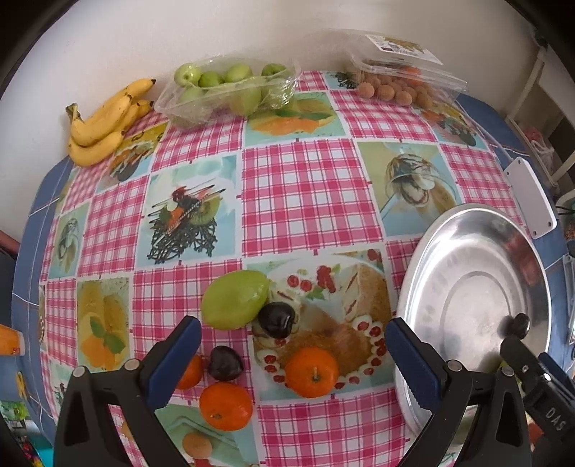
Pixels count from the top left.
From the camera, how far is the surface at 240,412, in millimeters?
122 millimeters
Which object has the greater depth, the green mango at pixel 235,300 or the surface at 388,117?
The surface at 388,117
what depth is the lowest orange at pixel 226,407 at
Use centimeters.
12.0 centimeters
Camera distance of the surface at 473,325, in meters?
0.152 meters
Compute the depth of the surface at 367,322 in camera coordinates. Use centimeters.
16.5 centimeters
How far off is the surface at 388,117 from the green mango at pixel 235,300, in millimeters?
284 millimeters
